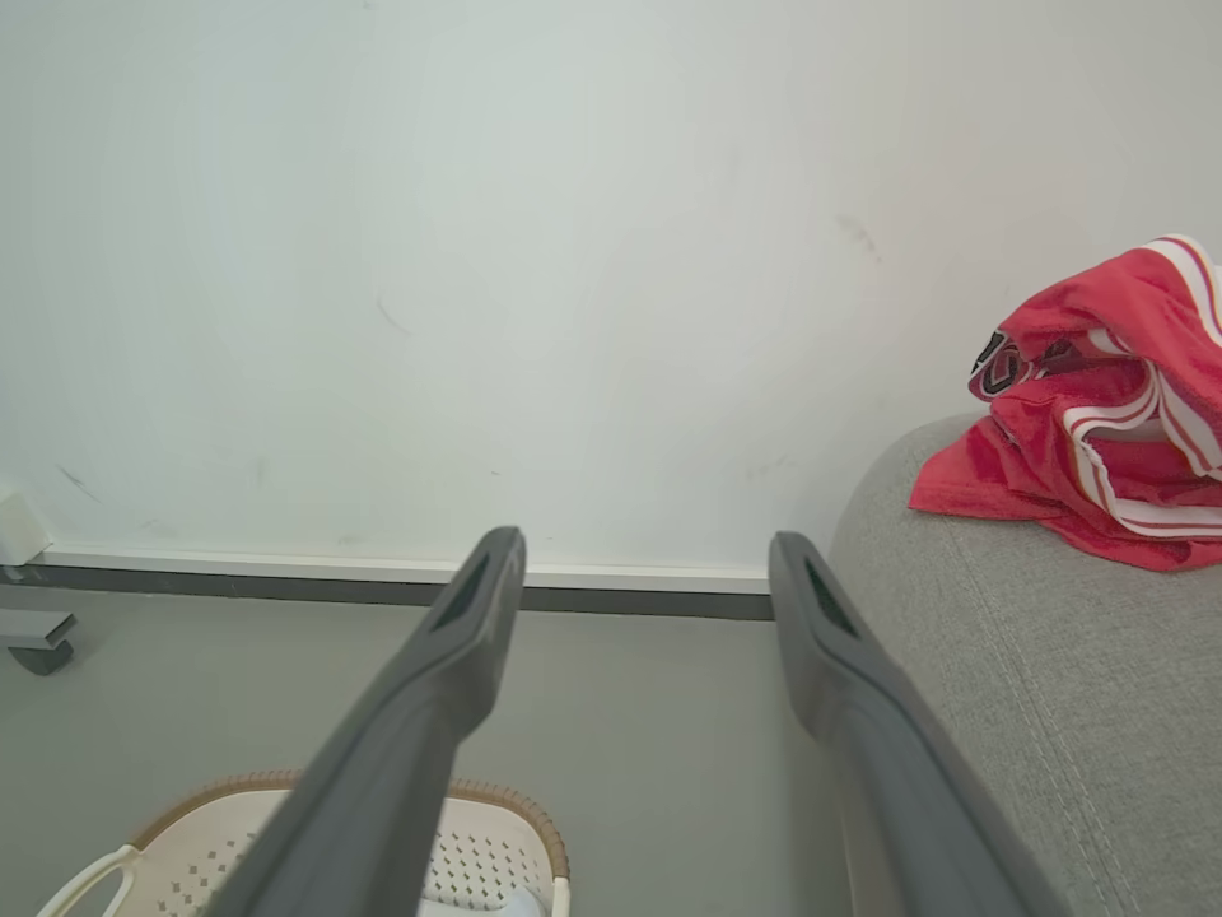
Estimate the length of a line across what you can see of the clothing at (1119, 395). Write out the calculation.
Real size ≈ 13.9 cm
Endpoints: (1071, 278), (1191, 567)
Size in the image = sqrt((1191 - 1071)^2 + (567 - 278)^2) = 313 px
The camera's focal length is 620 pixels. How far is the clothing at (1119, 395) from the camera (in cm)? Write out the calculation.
Depth = focal length * real size / size in the image = 620 * 13.9 / 313 = 27.5 cm
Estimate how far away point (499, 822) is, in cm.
42.4
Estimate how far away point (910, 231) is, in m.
0.492
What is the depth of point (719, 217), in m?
0.505
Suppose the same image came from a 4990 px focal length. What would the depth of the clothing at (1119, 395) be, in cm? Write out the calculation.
Depth = focal length * real size / size in the image = 4990 * 13.9 / 313 = 221.6 cm
